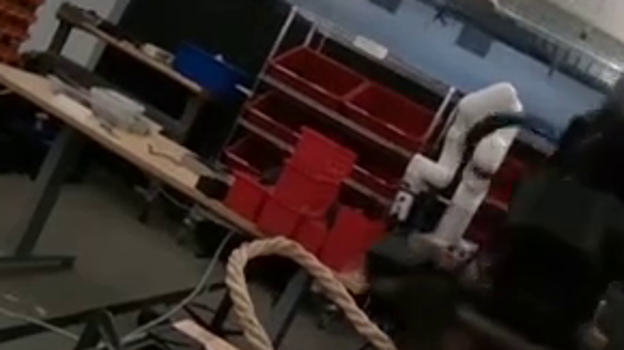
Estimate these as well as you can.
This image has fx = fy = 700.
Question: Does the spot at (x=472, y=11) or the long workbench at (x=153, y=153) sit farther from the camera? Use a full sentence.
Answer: Of the spot at (x=472, y=11) and the long workbench at (x=153, y=153), the more distant from the viewpoint is the spot at (x=472, y=11).

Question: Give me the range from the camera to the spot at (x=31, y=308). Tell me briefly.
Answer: The depth of the spot at (x=31, y=308) is 2.79 m.

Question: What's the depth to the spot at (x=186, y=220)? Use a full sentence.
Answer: In this image, the depth of the spot at (x=186, y=220) is roughly 4.71 m.

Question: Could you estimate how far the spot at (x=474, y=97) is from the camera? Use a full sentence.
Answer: The image puts the spot at (x=474, y=97) at a depth of 2.35 m.

